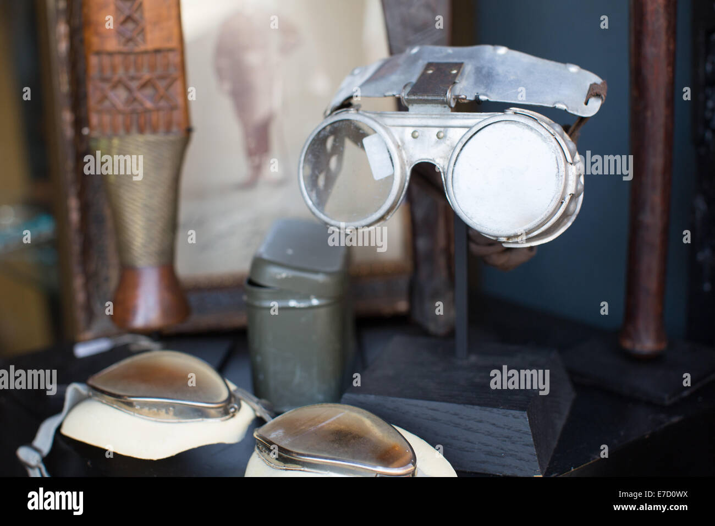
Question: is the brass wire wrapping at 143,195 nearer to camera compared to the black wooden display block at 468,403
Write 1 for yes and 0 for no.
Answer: 0

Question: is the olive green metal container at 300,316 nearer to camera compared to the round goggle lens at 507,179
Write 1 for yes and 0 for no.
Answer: 0

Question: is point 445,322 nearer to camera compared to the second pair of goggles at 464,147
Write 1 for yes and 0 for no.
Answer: 0

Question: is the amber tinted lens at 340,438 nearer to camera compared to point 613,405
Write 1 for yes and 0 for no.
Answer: 1

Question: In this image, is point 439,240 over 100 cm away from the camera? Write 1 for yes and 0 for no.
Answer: 0

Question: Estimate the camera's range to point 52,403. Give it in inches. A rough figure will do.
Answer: 23

